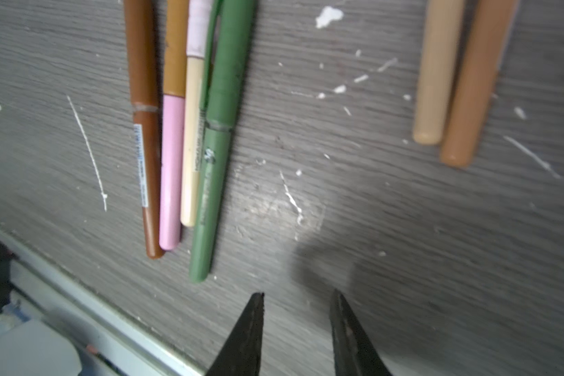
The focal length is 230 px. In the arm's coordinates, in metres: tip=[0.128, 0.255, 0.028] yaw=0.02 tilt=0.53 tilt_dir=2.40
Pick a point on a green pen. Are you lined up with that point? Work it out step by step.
Green pen: pixel (219, 107)
Where the gripper would land: (311, 280)
Gap right in the picture ≈ -0.040 m
Gap up in the picture ≈ 0.077 m
Picture right, in the arm's axes = (cos(yaw), sin(yaw)) = (cos(0.02), sin(0.02)) = (1.000, 0.020)
Picture up, in the arm's axes = (-sin(yaw), cos(yaw)) = (-0.020, 1.000)
Move = gap right × picture right + gap up × picture up = -0.040 × (1.000, 0.020) + 0.077 × (-0.020, 1.000) = (-0.042, 0.076) m
New position = tip + move = (0.128, 0.255) + (-0.042, 0.076) = (0.086, 0.331) m
Distance to move = √((-0.042)² + 0.076²) = 0.087 m
Lined up (within 0.02 m)? 0.087 ≥ 0.02, so no
